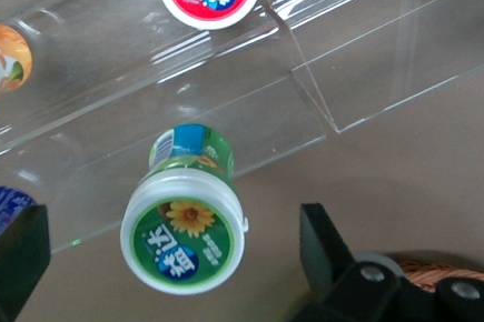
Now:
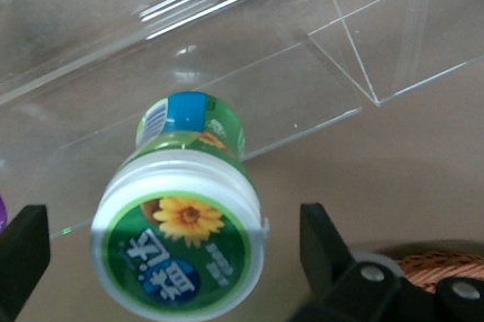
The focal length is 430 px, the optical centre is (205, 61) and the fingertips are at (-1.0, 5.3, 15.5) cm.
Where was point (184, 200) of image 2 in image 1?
[187, 203]
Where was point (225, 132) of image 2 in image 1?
[217, 156]
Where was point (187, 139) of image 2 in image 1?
[189, 161]
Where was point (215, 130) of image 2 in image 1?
[210, 154]
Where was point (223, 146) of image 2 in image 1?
[215, 166]
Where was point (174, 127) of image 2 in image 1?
[179, 152]
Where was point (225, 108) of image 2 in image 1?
[218, 136]
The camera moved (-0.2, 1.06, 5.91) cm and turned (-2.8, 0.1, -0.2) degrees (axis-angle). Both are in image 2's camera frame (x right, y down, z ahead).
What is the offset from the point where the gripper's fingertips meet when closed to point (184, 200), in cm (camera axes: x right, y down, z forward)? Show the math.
Match in image 1: (187, 203)
Lens distortion: small
With the camera's turn undone = (187, 203) rotated by (2.8, -0.1, 0.2) degrees = (186, 180)
Shift in y = 180 - 200 = -20 px
Pixels from centre = 180 - 61 = 119 px
Depth = (focal length * move down - pixels from centre * move ahead) / shift = (430 * 1.06 - 119 * 5.91) / (-20) = (455.8 - 703.29) / (-20) = -247.49 / (-20) = 12.4 cm
Right of the camera = (x - centre x) * depth / focal length = (184 - 205) * 12.4 / 430 = -0.6 cm
Down from the camera = (y - centre y) * depth / focal length = (200 - 61) * 12.4 / 430 = 4.0 cm
From the fingertips = (right, down, depth) - fingertips = (-0.6, 4.0, 12.4) - (-1.0, 5.3, 15.5) = (0.4, -1.3, -3.1) cm
Would the fingertips close on that exact spot? maybe
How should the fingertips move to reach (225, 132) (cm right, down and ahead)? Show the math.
Match in image 1: (217, 156)
Lens distortion: small
With the camera's turn undone = (217, 156) rotated by (2.8, -0.1, 0.2) degrees = (216, 134)
Shift in x = 216 - 225 = -9 px, too small to triangulate
Estimated depth: about 17.4 cm
Right of the camera = (x - centre x) * depth / focal length = (225 - 205) * 17.4 / 430 = 0.8 cm
Down from the camera = (y - centre y) * depth / focal length = (132 - 61) * 17.4 / 430 = 2.9 cm
From the fingertips = (right, down, depth) - fingertips = (0.8, 2.9, 17.4) - (-1.0, 5.3, 15.5) = (1.8, -2.4, 1.9) cm
Would the fingertips close on that exact spot? no
